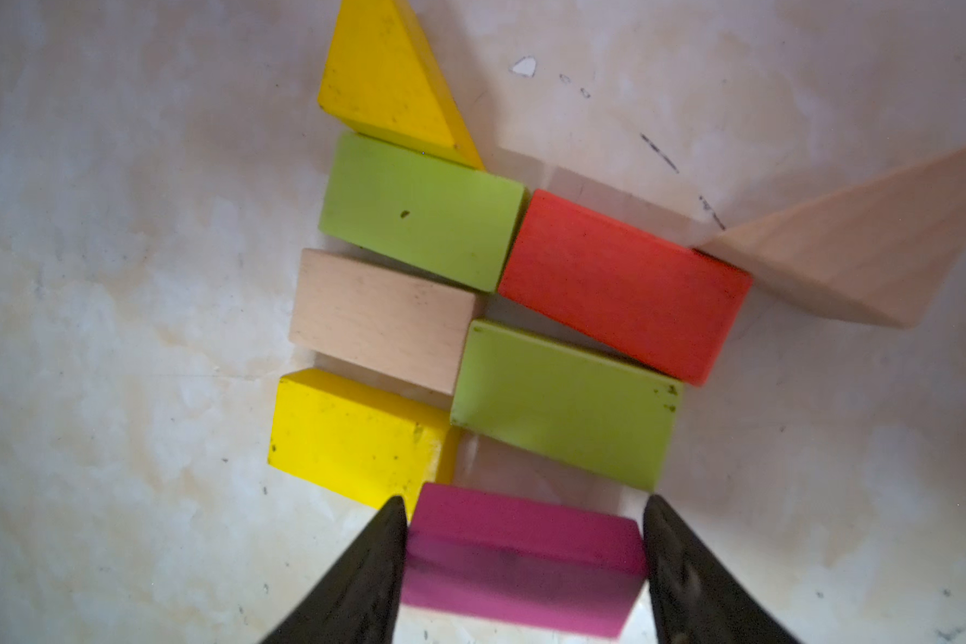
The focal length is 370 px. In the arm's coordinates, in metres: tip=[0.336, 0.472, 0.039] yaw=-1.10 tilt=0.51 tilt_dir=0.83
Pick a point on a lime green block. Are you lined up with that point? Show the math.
Lime green block: at (545, 396)
Spot straight below the gripper: (519, 521)
Offset right in the image ≈ 0.006 m
Offset up in the image ≈ 0.029 m
Image right, in the arm's axes = (cos(yaw), sin(yaw)) = (cos(-1.10), sin(-1.10)) = (0.454, -0.891)
Image up, in the arm's axes = (-sin(yaw), cos(yaw)) = (0.891, 0.454)
Move = offset right · image right + offset up · image up = 0.006 · (0.454, -0.891) + 0.029 · (0.891, 0.454) = (0.029, 0.008) m
Goal = tip + move = (0.336, 0.472) + (0.029, 0.008) = (0.365, 0.480) m
Length of the move = √(0.029² + 0.008²) = 0.030 m
Lined up (within 0.02 m)? 0.030 ≥ 0.02, so no
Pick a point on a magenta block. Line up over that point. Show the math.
Magenta block: at (506, 559)
Spot straight below the gripper: (519, 521)
Offset right in the image ≈ -0.001 m
Offset up in the image ≈ -0.005 m
Image right, in the arm's axes = (cos(yaw), sin(yaw)) = (cos(-1.10), sin(-1.10)) = (0.454, -0.891)
Image up, in the arm's axes = (-sin(yaw), cos(yaw)) = (0.891, 0.454)
Move = offset right · image right + offset up · image up = -0.001 · (0.454, -0.891) + (-0.005) · (0.891, 0.454) = (-0.005, -0.001) m
Goal = tip + move = (0.336, 0.472) + (-0.005, -0.001) = (0.331, 0.471) m
Length of the move = √((-0.005)² + (-0.001)²) = 0.005 m
Lined up to begin with (within 0.02 m)? 0.005 < 0.02, so yes
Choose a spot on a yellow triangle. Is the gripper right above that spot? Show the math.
Yellow triangle: at (383, 88)
Spot straight below the gripper: (519, 521)
Offset right in the image ≈ -0.035 m
Offset up in the image ≈ 0.103 m
Image right, in the arm's axes = (cos(yaw), sin(yaw)) = (cos(-1.10), sin(-1.10)) = (0.454, -0.891)
Image up, in the arm's axes = (-sin(yaw), cos(yaw)) = (0.891, 0.454)
Move = offset right · image right + offset up · image up = -0.035 · (0.454, -0.891) + 0.103 · (0.891, 0.454) = (0.076, 0.078) m
Goal = tip + move = (0.336, 0.472) + (0.076, 0.078) = (0.412, 0.550) m
Length of the move = √(0.076² + 0.078²) = 0.109 m
Lined up (within 0.02 m)? 0.109 ≥ 0.02, so no
